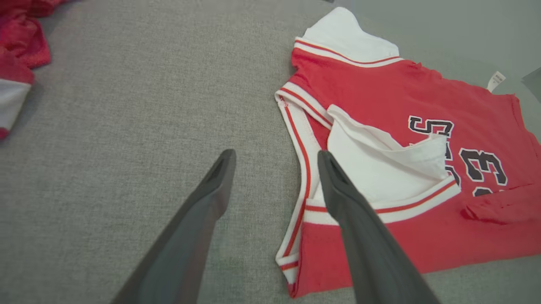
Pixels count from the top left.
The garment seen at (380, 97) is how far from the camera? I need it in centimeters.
22.9 centimeters.
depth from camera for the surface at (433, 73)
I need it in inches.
10.8 inches.
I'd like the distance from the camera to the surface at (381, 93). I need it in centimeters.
23.2 centimeters.
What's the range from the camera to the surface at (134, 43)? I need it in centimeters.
18.3 centimeters.
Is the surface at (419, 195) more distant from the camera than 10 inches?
No.
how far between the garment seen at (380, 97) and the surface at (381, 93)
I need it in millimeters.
7 millimeters.
